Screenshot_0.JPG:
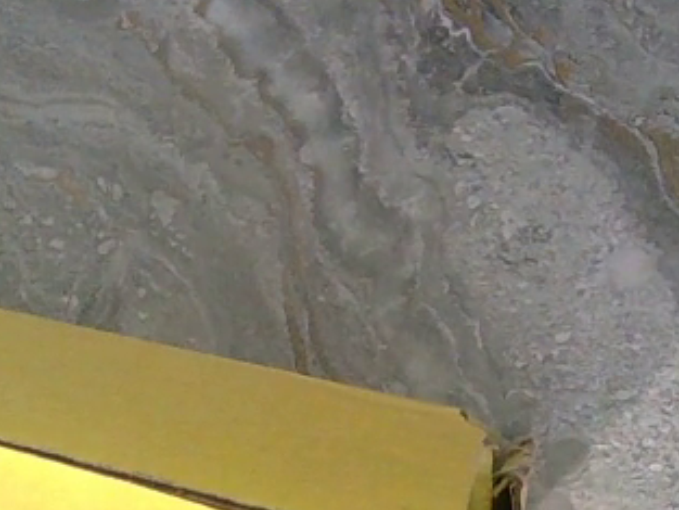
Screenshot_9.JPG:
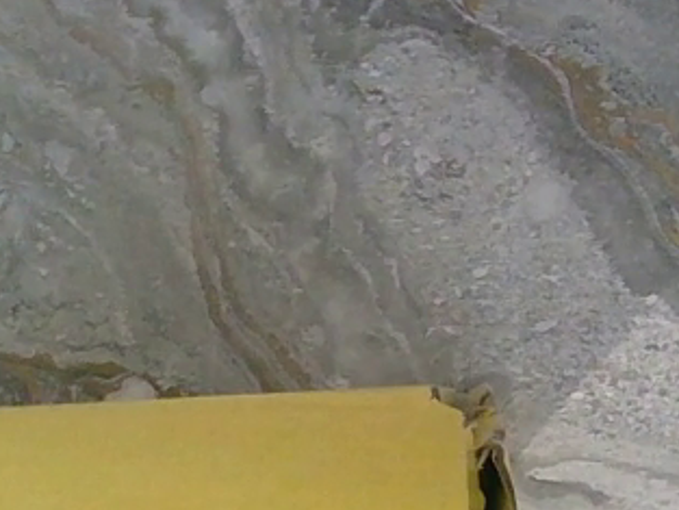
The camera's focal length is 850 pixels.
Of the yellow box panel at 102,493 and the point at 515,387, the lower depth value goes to the yellow box panel at 102,493.
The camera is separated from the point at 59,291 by 25 cm.
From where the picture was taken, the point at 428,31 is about 24 cm away.
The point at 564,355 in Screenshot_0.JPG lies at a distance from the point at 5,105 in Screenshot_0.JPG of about 19 cm.
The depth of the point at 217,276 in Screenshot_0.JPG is 25 cm.
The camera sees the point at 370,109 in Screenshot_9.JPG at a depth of 24 cm.
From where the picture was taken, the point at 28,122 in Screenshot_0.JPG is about 28 cm away.
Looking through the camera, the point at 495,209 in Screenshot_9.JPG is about 23 cm away.
